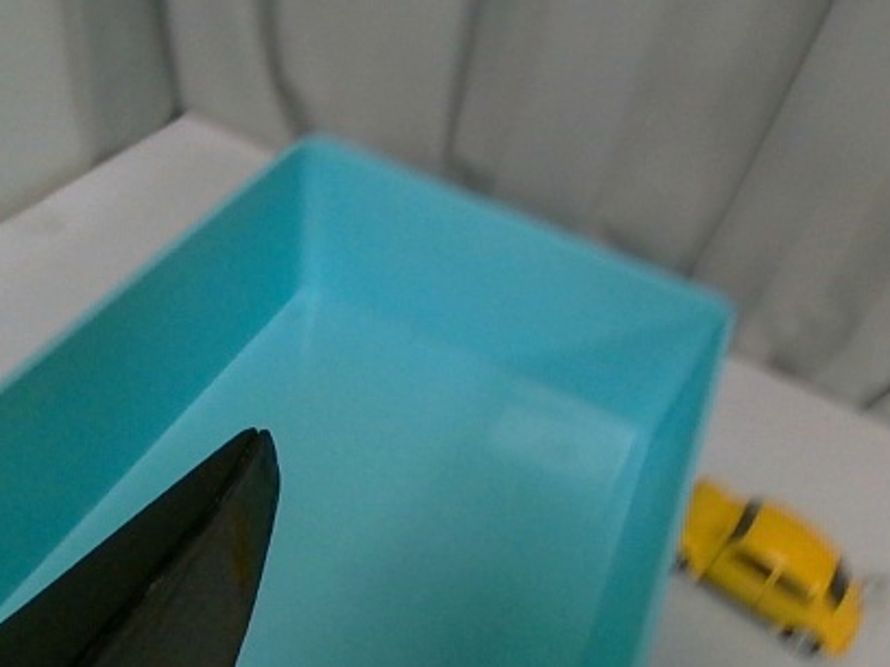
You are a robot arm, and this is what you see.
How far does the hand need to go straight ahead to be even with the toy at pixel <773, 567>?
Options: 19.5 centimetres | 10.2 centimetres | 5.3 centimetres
19.5 centimetres

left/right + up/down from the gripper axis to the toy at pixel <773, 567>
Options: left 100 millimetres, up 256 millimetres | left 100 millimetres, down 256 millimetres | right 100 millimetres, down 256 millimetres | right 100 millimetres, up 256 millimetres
right 100 millimetres, down 256 millimetres

